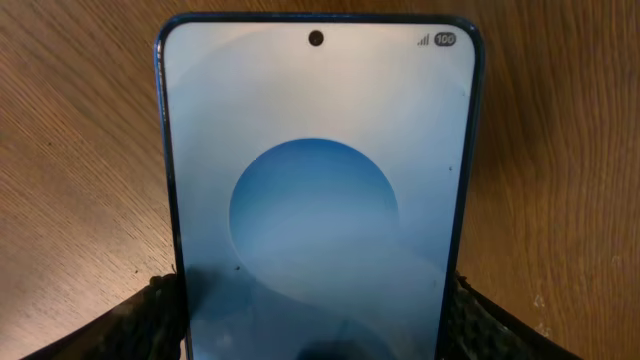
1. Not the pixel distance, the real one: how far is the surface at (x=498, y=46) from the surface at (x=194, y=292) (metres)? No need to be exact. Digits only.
0.16
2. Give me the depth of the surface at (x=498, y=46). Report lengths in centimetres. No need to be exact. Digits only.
14
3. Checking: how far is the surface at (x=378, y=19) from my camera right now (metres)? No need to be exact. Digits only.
0.07
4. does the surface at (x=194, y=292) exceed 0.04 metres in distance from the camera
yes
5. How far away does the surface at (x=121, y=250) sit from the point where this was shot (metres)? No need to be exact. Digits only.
0.19
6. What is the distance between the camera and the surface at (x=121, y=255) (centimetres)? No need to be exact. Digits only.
19
